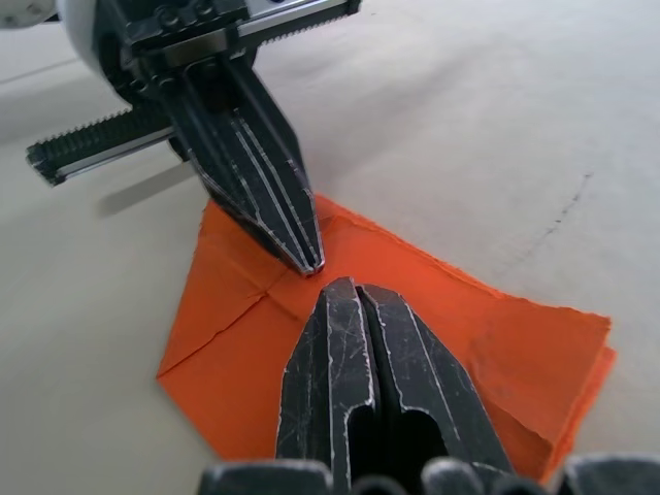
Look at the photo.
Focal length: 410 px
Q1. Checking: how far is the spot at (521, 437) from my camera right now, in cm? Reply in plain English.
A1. From the viewpoint of this photo, the spot at (521, 437) is 7.9 cm away.

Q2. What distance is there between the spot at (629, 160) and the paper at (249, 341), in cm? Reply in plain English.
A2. The spot at (629, 160) and the paper at (249, 341) are 14.5 cm apart.

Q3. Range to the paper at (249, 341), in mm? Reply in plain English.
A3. The z-distance from the camera to the paper at (249, 341) is 107 mm.

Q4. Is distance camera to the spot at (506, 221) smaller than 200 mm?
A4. Yes.

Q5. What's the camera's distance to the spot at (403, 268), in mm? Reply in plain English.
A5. Seen from the camera, the spot at (403, 268) lies at a depth of 118 mm.

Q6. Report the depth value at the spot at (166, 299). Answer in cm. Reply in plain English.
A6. In this image, the depth of the spot at (166, 299) is roughly 12.9 cm.

